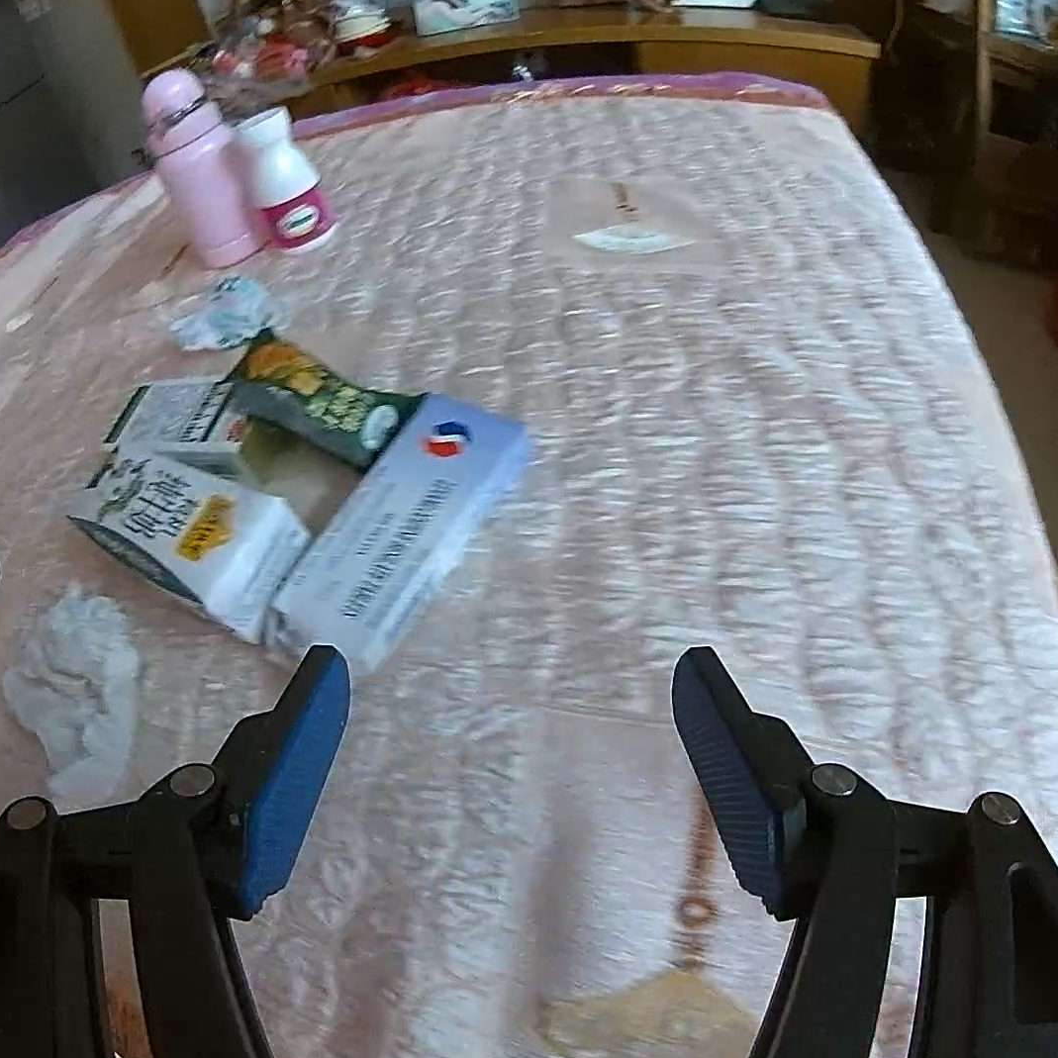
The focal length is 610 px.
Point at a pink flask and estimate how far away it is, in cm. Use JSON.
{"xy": [190, 151], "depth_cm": 34.6}
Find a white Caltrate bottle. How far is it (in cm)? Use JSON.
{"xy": [284, 182], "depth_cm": 36.2}
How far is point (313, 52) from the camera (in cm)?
114.9
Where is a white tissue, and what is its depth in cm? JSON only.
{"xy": [69, 692], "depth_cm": 19.8}
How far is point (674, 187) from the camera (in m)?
0.373
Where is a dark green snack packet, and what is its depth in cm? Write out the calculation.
Pixel: (278, 384)
Edge pixels: (302, 438), (333, 370)
Apparent size = √((333 − 302)² + (438 − 370)²) = 75 px
Physical size ≈ 3.1 cm
Distance from the camera = focal length × physical size / apparent size = 610 × 3.1 / 75 = 25.2 cm
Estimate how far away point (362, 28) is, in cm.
114.9
